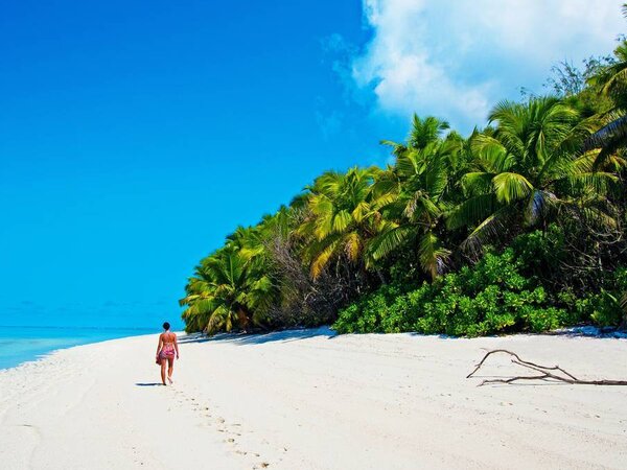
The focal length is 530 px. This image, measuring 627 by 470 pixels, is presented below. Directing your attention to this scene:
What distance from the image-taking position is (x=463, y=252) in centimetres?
1666

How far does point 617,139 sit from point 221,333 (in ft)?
91.4

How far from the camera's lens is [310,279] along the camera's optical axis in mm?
24392

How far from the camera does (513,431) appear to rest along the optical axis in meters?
5.71

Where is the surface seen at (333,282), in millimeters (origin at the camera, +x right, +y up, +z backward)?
(882, -2099, -23356)

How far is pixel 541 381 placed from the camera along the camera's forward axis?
27.7ft

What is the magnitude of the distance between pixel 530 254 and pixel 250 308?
1760 cm

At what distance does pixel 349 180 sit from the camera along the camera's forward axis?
21.2 metres

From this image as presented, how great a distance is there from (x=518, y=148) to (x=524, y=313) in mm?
5170

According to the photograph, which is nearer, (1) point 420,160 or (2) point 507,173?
(2) point 507,173

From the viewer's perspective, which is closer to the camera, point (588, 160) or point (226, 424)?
point (226, 424)

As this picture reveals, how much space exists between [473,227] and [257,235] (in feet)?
53.3

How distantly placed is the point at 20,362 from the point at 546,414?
21.4 metres

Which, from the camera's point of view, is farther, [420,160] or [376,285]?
[376,285]

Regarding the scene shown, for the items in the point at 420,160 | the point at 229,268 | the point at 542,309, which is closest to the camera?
the point at 542,309

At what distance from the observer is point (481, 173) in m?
15.7

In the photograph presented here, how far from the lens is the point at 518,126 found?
15700 mm

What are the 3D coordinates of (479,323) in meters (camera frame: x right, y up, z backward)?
(4.13, -2.21, -13.47)

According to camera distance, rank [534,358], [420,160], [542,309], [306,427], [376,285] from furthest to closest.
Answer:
[376,285], [420,160], [542,309], [534,358], [306,427]

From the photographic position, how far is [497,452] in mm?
5034

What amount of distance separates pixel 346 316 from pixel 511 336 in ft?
23.8

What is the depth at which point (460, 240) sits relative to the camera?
59.3ft

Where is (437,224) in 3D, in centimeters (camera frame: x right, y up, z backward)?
(421, 37, -1828)
